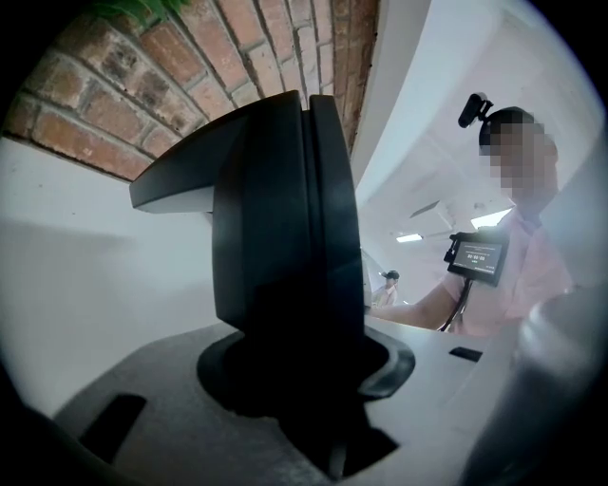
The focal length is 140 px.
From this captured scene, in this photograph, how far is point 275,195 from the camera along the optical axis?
0.224 feet

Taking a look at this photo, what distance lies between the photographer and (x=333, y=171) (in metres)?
0.064

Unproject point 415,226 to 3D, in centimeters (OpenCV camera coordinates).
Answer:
(234.7, -29.3, 257.9)

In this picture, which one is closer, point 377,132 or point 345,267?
point 345,267

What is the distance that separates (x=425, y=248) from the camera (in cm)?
260.2

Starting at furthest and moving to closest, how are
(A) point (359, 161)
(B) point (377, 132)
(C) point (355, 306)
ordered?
(A) point (359, 161)
(B) point (377, 132)
(C) point (355, 306)

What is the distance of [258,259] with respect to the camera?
0.222 ft

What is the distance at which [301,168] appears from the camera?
66 millimetres

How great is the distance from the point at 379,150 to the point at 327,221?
79.9 cm

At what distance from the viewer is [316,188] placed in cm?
6.5

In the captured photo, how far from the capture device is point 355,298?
0.057 meters

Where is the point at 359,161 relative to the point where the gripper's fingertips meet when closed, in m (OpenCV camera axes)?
(0.305, -0.500, 0.616)

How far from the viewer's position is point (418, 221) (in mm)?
2446

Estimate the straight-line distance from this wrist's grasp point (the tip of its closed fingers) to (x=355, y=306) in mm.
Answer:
60

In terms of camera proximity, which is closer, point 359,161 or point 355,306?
point 355,306

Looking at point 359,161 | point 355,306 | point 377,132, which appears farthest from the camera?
point 359,161

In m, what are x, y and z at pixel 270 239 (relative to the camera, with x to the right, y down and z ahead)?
(-0.016, 0.000, 0.068)

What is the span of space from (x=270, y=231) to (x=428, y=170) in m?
2.798

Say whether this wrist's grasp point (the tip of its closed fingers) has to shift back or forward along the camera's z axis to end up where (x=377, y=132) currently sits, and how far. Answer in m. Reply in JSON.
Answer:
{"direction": "forward", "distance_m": 0.357}

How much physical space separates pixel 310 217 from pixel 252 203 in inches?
1.24

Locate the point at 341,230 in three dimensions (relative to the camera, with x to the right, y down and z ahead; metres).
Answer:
(0.016, -0.004, 0.061)

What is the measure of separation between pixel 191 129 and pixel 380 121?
599mm

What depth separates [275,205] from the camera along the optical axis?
0.068m

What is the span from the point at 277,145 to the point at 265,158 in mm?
10

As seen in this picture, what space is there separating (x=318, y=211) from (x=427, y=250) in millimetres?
3685
